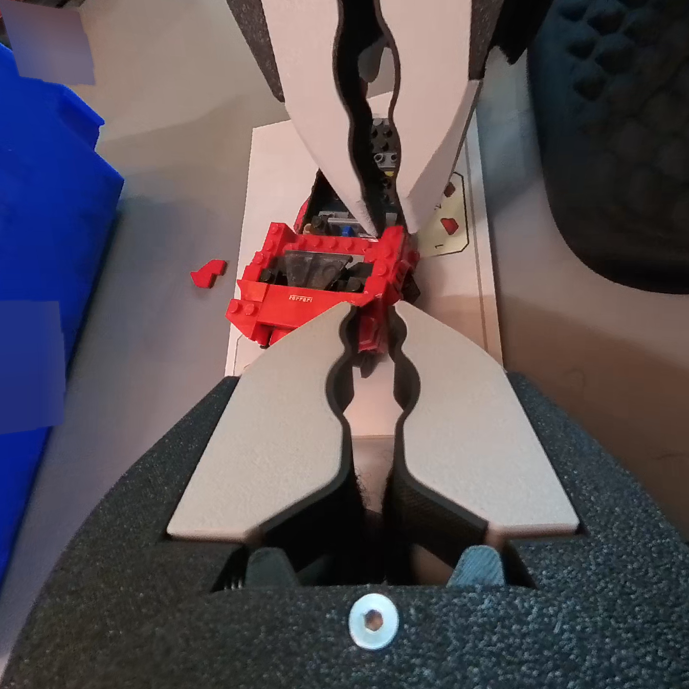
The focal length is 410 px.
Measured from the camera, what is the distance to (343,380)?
10.3 centimetres

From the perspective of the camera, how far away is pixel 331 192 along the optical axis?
0.209 m

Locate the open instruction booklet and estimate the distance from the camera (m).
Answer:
(271, 184), 0.231 m

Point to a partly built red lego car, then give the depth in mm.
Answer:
(309,295), 158 mm

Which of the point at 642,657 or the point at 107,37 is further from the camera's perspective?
the point at 107,37

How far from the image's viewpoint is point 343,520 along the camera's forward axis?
7.8cm

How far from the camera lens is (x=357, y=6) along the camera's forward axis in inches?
4.94

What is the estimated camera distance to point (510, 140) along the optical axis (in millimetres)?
182

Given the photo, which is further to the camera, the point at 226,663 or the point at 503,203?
the point at 503,203

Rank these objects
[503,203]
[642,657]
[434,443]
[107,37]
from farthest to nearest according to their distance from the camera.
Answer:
[107,37]
[503,203]
[434,443]
[642,657]

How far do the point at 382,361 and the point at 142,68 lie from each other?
316mm

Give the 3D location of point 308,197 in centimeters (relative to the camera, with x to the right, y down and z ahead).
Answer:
(-1.6, -7.3, 20.4)

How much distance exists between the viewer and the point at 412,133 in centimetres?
12.9

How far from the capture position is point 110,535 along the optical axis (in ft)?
0.221

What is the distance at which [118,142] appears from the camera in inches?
11.94

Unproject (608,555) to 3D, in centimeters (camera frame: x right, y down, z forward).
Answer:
(3.9, 3.1, 5.8)

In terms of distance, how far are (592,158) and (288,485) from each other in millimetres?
158

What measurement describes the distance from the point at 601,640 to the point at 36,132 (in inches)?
11.40

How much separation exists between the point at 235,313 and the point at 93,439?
116 mm
